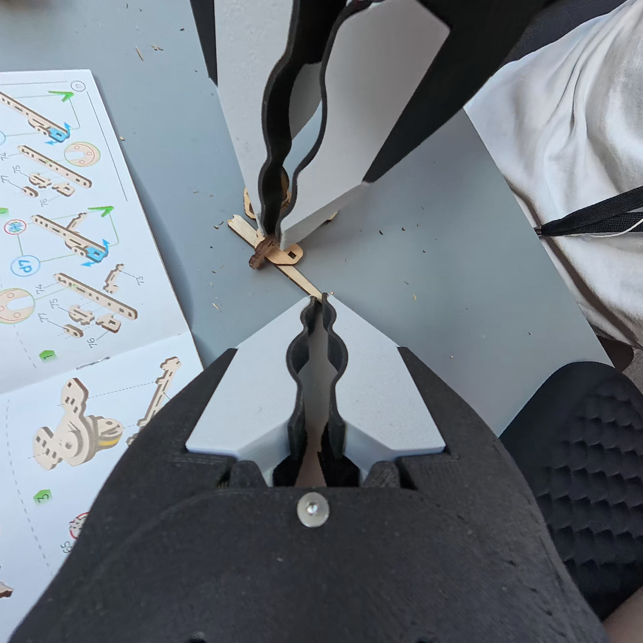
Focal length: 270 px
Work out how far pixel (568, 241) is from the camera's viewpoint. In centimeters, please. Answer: 25.7 cm
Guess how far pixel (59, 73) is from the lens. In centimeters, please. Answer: 14.0 cm
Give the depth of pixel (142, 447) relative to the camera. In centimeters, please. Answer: 6.5 cm
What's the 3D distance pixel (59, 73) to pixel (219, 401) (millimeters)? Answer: 197 mm
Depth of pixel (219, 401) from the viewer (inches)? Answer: 3.0 in
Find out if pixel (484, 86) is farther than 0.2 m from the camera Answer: Yes
